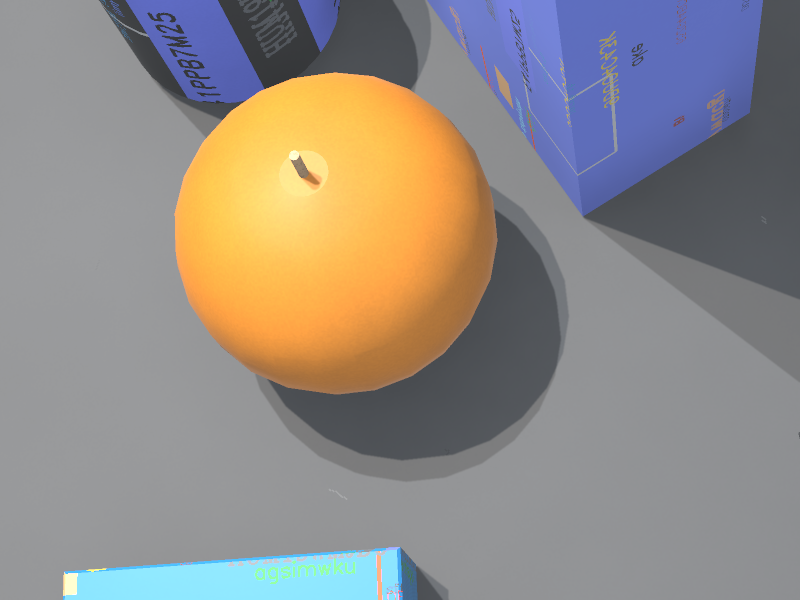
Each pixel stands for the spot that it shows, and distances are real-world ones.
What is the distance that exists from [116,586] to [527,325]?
0.131 meters

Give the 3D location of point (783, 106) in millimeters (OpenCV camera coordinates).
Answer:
(109, -55, 432)

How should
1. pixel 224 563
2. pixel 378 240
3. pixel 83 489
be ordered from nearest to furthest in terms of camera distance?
pixel 378 240 < pixel 224 563 < pixel 83 489

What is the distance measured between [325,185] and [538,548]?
4.53 inches

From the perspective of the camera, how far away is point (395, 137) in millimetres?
368

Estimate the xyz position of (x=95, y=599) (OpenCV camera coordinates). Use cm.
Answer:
(-7.8, 7.7, 38.7)

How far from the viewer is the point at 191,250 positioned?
376 mm

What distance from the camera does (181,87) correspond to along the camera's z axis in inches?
17.75

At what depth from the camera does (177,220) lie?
387 millimetres

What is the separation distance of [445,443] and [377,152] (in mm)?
92

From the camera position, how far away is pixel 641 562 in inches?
15.56

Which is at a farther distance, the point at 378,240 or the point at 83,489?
the point at 83,489

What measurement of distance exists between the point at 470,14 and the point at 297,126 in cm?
7.1

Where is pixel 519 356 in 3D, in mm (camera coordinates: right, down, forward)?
(33, 16, 419)

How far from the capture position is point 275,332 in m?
0.368

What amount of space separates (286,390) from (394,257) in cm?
8.2

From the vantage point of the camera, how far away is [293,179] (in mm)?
362

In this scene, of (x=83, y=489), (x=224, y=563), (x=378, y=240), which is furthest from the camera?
(x=83, y=489)

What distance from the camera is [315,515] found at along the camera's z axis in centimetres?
41.4

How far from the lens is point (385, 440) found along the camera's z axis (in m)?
0.418

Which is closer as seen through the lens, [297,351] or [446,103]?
[297,351]

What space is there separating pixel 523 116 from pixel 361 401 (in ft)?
0.302

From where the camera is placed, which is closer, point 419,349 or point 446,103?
point 419,349
